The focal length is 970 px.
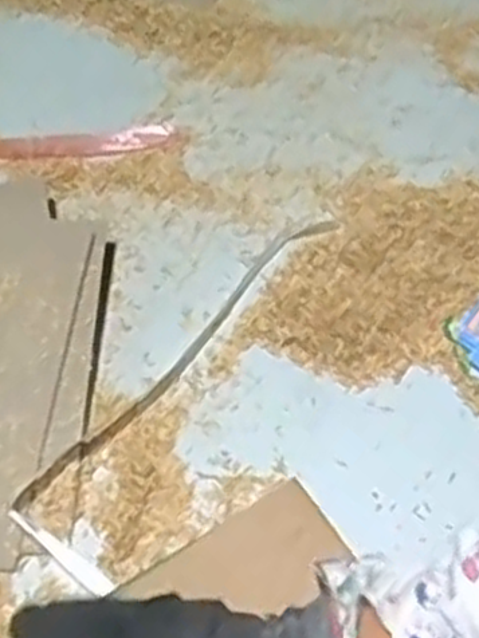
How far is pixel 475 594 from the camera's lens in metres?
0.35

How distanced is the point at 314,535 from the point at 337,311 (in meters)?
0.27

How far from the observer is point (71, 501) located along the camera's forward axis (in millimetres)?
651

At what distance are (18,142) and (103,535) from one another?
35.9 centimetres

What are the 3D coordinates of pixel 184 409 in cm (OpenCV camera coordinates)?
(-3.7, 6.1, 67.8)

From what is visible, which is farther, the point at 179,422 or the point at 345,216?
the point at 345,216

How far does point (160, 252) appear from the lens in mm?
754

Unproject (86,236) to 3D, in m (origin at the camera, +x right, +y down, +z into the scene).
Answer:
(-0.113, -0.062, 0.732)

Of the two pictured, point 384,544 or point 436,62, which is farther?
point 436,62

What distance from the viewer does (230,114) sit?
821 mm

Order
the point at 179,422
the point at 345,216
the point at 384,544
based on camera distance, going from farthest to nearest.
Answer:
the point at 345,216, the point at 179,422, the point at 384,544

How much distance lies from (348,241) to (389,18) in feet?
0.88

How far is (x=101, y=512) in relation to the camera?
64.7 cm

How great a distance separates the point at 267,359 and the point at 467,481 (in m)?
0.16

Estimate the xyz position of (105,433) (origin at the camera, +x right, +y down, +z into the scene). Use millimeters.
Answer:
(-89, 76, 674)

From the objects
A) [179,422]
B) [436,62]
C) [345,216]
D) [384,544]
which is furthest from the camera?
[436,62]

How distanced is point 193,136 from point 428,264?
0.789 ft

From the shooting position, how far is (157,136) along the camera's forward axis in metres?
0.81

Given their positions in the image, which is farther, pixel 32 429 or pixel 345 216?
pixel 345 216

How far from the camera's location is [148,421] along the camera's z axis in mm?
675

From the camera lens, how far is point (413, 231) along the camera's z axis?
70.6cm

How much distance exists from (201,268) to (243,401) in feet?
0.39

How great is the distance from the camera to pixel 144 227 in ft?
2.52
